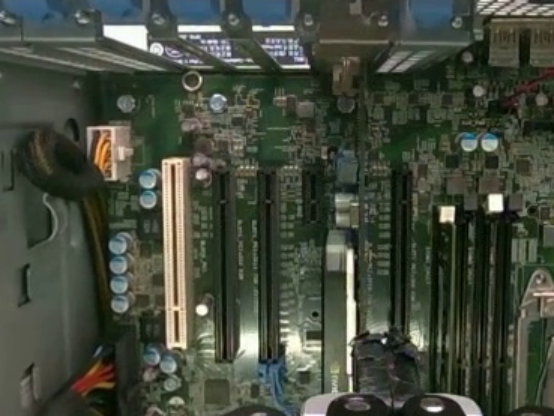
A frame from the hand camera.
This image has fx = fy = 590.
Given the spot at [33, 337] and the spot at [314, 340], return the one farther from the camera.

spot at [314, 340]

Are the camera and the spot at [212, 373] separated by more than 40 cm?

no

How far does the camera sit from the spot at [541, 403] in cm? Digits only.

27.5

